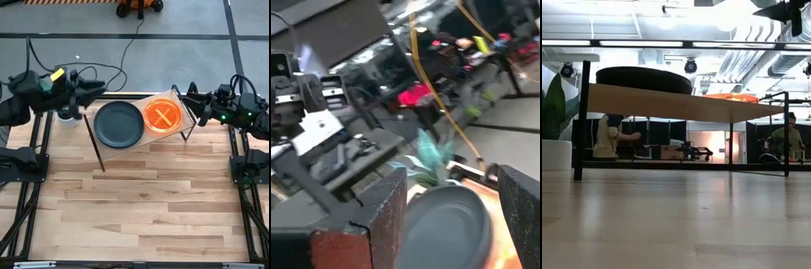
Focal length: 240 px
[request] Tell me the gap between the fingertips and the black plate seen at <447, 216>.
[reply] 0.319 metres.
